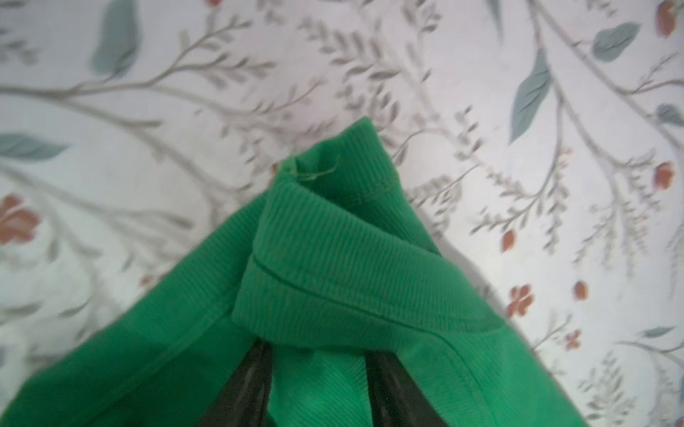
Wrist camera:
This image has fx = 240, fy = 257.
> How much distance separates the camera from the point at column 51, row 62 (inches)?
Approximately 2.9 in.
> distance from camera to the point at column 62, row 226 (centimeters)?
Maybe 7.9 cm.
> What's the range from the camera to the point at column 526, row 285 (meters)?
That's 0.121 m.
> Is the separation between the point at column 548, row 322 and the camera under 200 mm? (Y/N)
Y.
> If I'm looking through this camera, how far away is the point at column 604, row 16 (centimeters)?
Depth: 11.1 cm.
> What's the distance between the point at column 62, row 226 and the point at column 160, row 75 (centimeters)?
Best guess: 5.7 cm.
